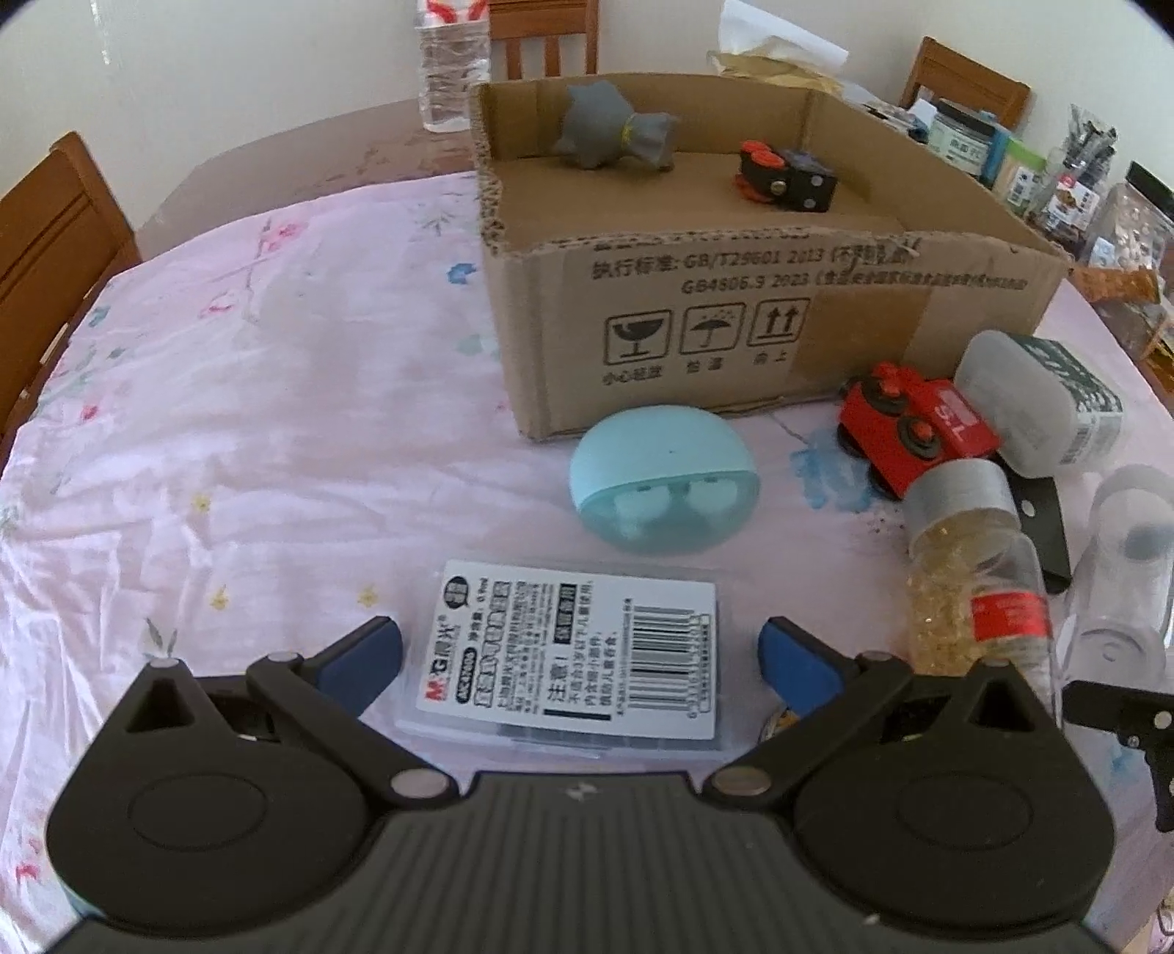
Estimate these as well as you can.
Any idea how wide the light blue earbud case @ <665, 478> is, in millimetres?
About 58 millimetres
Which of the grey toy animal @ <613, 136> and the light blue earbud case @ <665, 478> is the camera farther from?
The grey toy animal
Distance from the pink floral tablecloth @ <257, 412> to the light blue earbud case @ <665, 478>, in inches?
About 6.5 inches
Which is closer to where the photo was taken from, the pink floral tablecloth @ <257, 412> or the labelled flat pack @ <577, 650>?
The labelled flat pack
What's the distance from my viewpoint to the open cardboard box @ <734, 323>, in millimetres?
About 160 millimetres
